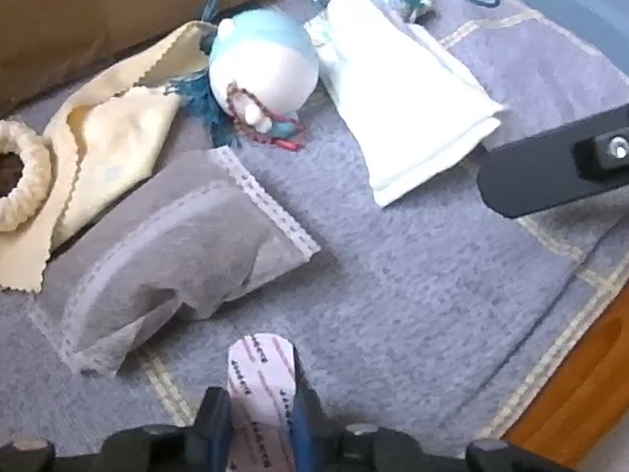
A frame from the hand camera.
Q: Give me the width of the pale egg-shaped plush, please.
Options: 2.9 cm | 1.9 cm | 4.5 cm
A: 4.5 cm
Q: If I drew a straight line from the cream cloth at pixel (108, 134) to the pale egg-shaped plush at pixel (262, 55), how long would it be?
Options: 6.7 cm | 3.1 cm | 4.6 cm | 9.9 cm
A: 6.7 cm
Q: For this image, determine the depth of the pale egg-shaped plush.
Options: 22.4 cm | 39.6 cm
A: 22.4 cm
